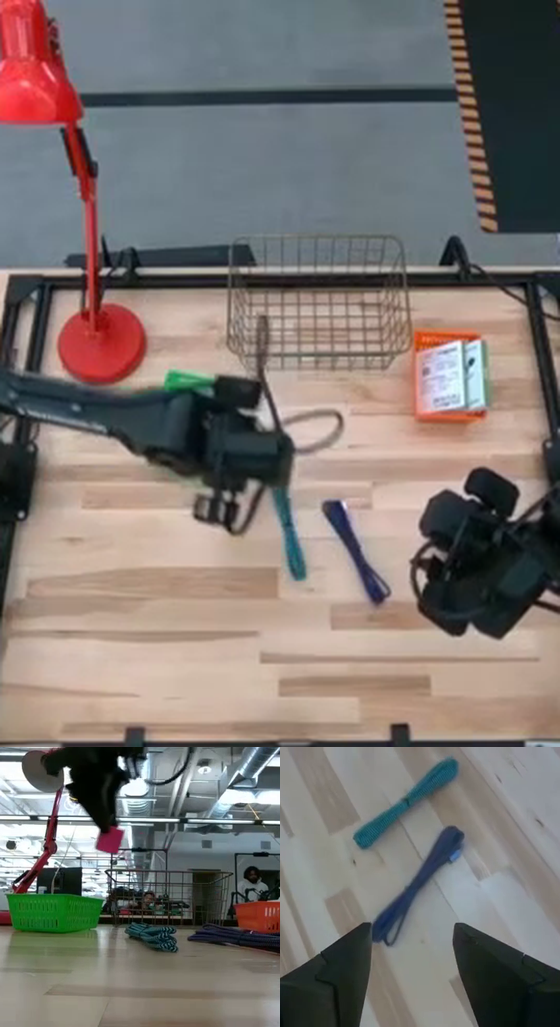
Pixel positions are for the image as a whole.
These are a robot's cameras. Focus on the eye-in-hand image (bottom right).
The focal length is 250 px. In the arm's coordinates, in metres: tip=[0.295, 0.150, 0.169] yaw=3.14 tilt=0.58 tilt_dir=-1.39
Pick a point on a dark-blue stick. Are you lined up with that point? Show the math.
Dark-blue stick: at (417, 884)
Going straight down, the gripper lands at: (418, 939)
Offset right in the image: about 0.001 m
Offset up in the image: about 0.064 m
Image right, in the arm's axes = (cos(yaw), sin(yaw)) = (cos(3.14), sin(3.14)) = (-1.000, 0.002)
Image up, in the arm's axes = (-sin(yaw), cos(yaw)) = (-0.002, -1.000)
Move = offset right * image right + offset up * image up = 0.001 * (-1.000, 0.002) + 0.064 * (-0.002, -1.000) = (-0.001, -0.064) m
Goal = tip + move = (0.295, 0.150) + (-0.001, -0.064) = (0.294, 0.086) m
Distance to move = sqrt((-0.001)^2 + (-0.064)^2) = 0.064 m
Lined up (within 0.02 m)? 0.064 >= 0.02, so no
